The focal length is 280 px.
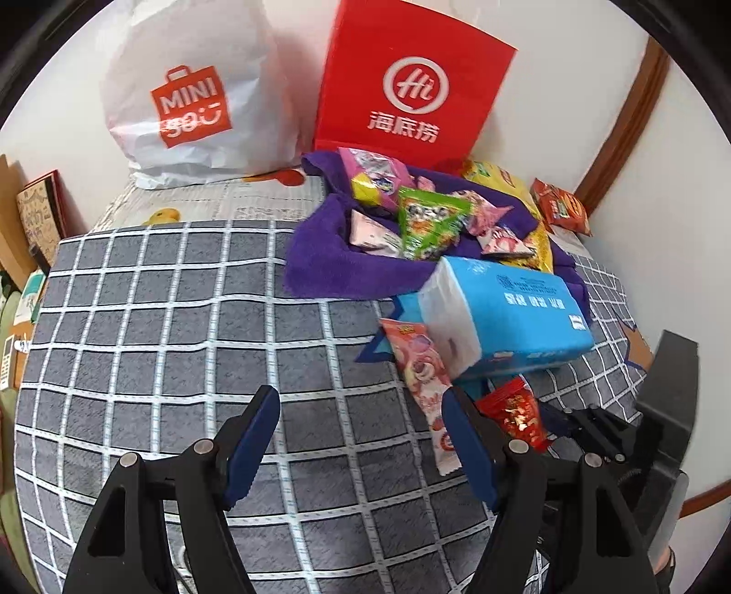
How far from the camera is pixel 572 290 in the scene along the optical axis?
0.275m

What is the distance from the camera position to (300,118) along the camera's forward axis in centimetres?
32.5

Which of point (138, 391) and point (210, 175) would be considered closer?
point (138, 391)

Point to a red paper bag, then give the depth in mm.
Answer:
[411, 82], 255 mm

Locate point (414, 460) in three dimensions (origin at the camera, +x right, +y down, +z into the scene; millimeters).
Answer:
(35, 92, 162)

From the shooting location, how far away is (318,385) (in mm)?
180

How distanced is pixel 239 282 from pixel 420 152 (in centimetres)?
30.2

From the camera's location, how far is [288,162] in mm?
332

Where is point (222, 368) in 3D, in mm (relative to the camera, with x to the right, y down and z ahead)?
(-91, 34, 168)

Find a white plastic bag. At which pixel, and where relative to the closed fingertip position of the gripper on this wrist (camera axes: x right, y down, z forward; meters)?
(191,105), offset (-0.185, -0.267, 0.068)

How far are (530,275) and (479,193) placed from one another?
22.5 centimetres

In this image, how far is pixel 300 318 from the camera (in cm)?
20.8

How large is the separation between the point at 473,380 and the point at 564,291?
0.134m

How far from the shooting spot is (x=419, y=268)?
0.217 metres

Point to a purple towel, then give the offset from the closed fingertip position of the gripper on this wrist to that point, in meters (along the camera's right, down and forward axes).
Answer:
(319, 261), offset (-0.030, -0.076, 0.073)

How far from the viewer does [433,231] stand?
231mm

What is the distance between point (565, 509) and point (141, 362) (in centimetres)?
24.1

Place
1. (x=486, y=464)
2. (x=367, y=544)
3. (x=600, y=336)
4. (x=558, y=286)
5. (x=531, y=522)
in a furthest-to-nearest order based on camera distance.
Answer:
(x=600, y=336)
(x=558, y=286)
(x=367, y=544)
(x=486, y=464)
(x=531, y=522)

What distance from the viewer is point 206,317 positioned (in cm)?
18.6

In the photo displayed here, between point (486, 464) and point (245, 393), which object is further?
point (245, 393)

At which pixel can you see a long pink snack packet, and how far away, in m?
[422, 370], 0.185 m
